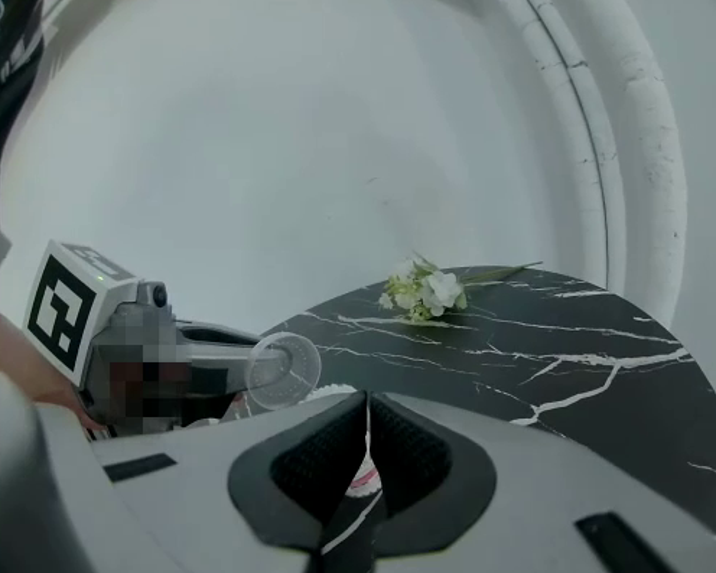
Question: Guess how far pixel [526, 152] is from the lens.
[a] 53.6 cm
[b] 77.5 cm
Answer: a

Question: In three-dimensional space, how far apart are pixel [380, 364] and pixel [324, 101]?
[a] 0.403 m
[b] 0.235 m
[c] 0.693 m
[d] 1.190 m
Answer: c

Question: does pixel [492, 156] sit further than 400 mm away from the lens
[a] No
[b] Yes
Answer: b

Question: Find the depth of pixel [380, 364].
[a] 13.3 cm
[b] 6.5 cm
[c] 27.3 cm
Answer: c

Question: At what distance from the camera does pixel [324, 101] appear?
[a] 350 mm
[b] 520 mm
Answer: b

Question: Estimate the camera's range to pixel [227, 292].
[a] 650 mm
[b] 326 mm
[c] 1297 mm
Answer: a

